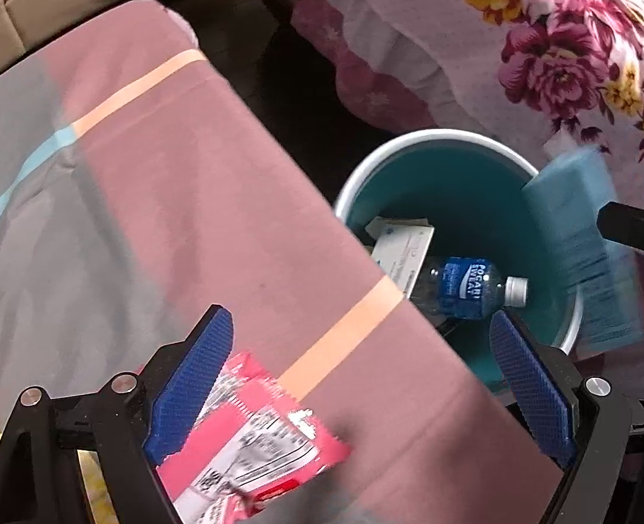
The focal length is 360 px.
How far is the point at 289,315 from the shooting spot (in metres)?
0.179

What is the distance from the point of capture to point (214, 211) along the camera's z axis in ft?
0.619

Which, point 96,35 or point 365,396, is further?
point 96,35

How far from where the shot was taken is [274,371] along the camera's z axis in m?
0.171

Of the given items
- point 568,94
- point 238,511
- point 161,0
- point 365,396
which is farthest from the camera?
point 161,0

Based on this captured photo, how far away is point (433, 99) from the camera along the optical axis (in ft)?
1.497

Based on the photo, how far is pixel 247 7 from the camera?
3.054 ft

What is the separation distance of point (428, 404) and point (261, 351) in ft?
0.294

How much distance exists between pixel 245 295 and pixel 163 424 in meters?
0.108

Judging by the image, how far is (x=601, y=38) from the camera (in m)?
0.218

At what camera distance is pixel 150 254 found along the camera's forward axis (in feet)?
0.582

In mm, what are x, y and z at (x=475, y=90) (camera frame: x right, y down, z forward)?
(172, -191, 348)

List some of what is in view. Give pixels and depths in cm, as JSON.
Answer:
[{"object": "white carton", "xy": [405, 249], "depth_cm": 35.7}, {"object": "pink wrapper", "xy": [252, 458], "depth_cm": 13.2}, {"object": "blue-labelled bottle", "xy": [472, 287], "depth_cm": 32.9}, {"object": "flowered bed", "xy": [546, 27], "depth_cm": 24.6}]

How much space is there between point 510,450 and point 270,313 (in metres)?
0.158

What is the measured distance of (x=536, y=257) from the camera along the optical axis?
316mm

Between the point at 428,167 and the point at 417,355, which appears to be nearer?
the point at 417,355

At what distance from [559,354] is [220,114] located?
214mm

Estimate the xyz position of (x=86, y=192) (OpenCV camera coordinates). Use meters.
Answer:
(-0.142, -0.036, 0.181)
